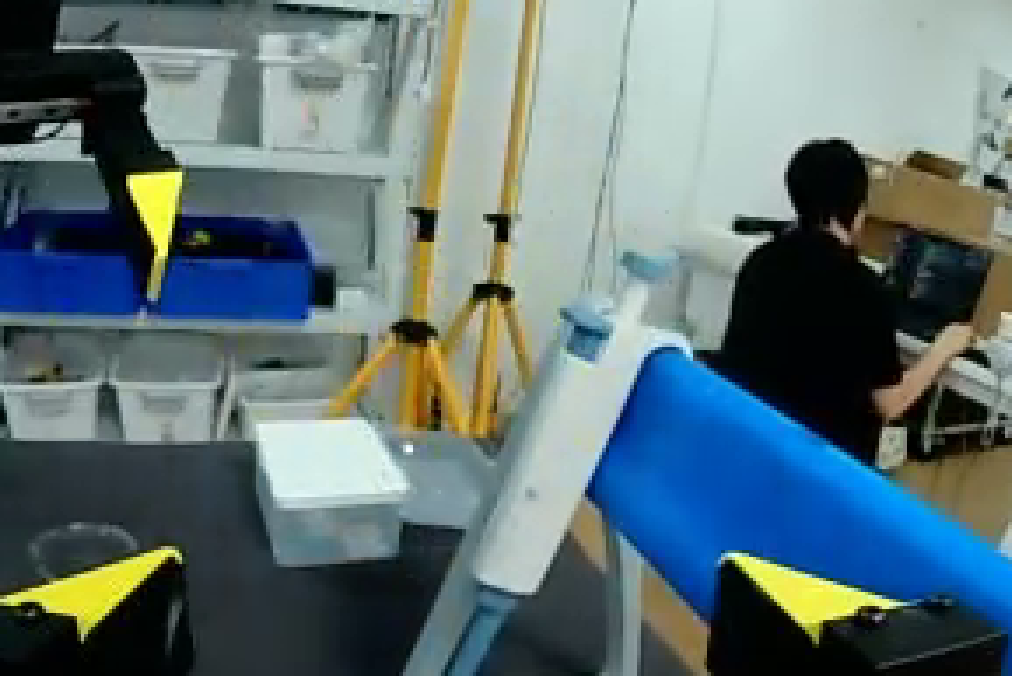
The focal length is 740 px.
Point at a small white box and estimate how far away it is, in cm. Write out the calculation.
Position in the image: (327, 481)
Opposite edges: (261, 496), (408, 487)
Apparent size = √((408 - 261)² + (496 - 487)²) = 147 px
True size ≈ 11.2 cm
Distance from the camera = focal length · true size / apparent size = 740 · 11.2 / 147 = 56.4 cm
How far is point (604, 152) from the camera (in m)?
2.598
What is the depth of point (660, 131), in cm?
265.9
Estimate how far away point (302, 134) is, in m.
1.773
